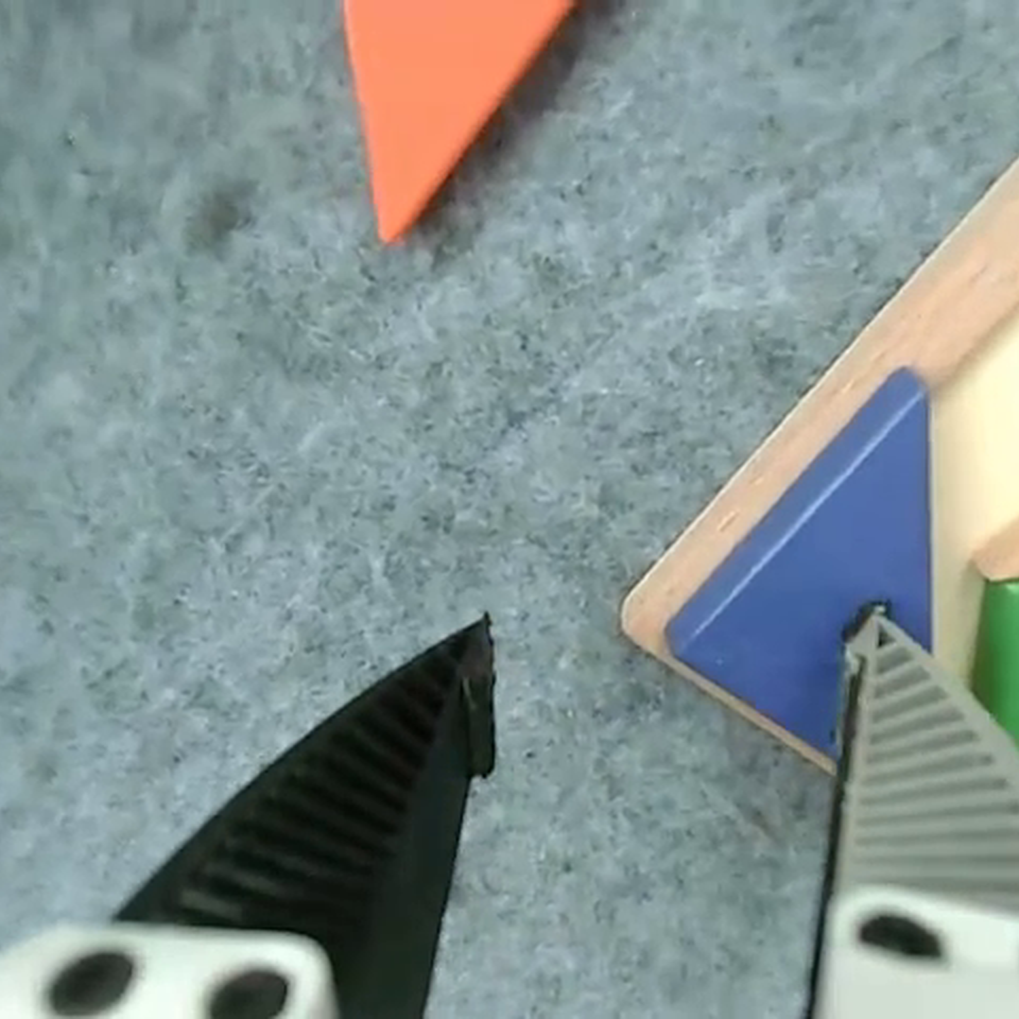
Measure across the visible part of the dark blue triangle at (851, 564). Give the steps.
Real size ≈ 2.8 cm
Opposite edges: (778, 500), (931, 634)
Apparent size = √((931 − 778)² + (634 − 500)²) = 203 px
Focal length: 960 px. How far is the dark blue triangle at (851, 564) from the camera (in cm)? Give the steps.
Distance = focal length × real size ÷ apparent size = 960 × 2.8 ÷ 203 = 13.2 cm
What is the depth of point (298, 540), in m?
0.14
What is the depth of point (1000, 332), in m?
0.12
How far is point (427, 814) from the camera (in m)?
0.10
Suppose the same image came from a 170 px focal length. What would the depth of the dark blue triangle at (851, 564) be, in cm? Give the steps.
Distance = focal length × real size ÷ apparent size = 170 × 2.8 ÷ 203 = 2.3 cm
